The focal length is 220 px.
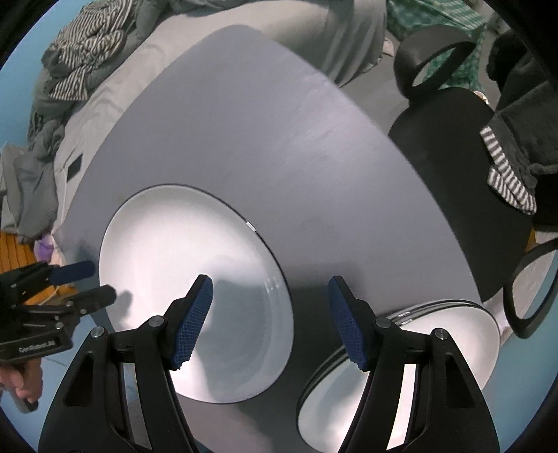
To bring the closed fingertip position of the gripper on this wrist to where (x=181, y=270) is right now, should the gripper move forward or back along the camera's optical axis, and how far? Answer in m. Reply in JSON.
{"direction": "forward", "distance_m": 0.026}

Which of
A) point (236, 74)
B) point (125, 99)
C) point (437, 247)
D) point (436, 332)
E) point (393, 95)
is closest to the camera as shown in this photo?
point (436, 332)

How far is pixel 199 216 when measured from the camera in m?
0.137

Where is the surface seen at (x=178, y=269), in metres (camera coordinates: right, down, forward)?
(-0.073, 0.034, 0.155)

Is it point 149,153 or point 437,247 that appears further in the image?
point 149,153

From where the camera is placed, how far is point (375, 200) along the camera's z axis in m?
0.129

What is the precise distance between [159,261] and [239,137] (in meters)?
0.116

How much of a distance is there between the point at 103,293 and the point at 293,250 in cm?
15.3

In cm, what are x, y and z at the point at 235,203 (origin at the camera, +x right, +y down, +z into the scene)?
(-2.5, -1.7, 14.8)

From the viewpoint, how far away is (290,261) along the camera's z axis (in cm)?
14.2

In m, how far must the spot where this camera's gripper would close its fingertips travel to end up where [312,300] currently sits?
0.033

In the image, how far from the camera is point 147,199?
0.136m

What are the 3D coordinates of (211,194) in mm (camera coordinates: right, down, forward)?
(-43, -24, 151)

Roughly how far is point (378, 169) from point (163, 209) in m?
0.151

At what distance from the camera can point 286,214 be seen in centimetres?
14.1

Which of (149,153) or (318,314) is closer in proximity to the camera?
(318,314)

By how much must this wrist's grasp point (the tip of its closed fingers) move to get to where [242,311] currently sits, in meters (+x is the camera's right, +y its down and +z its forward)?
(-0.022, 0.025, 0.019)

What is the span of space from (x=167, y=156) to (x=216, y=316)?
13.5 cm

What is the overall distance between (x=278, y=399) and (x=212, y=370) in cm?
6.6

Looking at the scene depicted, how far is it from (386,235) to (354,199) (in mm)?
33

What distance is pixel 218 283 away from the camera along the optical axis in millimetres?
150

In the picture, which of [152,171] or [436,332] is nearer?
[436,332]

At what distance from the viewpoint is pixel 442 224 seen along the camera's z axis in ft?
0.390

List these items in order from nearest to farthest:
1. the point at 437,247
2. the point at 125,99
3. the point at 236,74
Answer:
the point at 437,247 < the point at 236,74 < the point at 125,99

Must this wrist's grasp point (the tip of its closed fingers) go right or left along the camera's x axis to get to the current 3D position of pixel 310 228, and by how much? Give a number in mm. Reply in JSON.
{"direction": "right", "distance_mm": 25}

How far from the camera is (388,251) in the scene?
0.421 ft

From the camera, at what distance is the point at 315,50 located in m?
0.505
